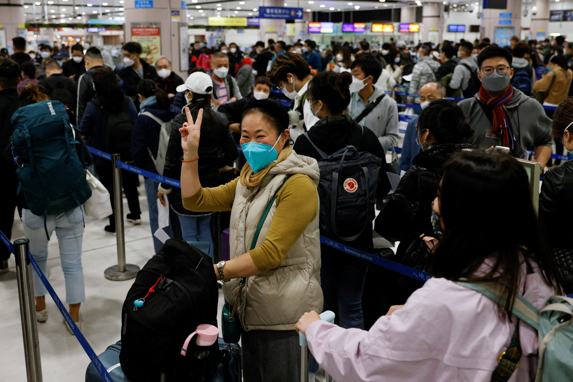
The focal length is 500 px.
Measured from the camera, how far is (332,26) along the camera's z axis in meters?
35.7

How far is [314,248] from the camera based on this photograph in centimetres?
208

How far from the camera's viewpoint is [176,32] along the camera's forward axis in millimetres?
11102

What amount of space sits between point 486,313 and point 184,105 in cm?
416

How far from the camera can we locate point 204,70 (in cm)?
871

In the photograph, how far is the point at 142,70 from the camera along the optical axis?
7918 mm

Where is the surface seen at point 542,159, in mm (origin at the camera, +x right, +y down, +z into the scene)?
(1777, -218, 3490)

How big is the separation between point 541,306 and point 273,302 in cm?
104

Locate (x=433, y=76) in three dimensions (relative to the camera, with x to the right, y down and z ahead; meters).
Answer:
(2.20, -1.71, 7.53)

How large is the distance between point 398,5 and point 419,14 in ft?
6.18

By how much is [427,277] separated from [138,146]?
302 cm

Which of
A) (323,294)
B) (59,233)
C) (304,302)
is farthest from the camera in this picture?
(59,233)

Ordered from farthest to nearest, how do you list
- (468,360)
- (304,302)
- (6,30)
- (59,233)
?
(6,30), (59,233), (304,302), (468,360)

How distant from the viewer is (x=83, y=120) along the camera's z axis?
513cm

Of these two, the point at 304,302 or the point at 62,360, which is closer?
the point at 304,302

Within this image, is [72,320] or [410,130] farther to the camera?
[410,130]

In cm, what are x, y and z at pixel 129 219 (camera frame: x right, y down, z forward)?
(-185, 33, 593)

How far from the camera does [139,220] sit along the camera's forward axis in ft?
19.4

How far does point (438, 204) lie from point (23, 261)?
194 cm

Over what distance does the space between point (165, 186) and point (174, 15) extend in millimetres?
8179

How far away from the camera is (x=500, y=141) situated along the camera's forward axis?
3.52 metres

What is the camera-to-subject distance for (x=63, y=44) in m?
18.9
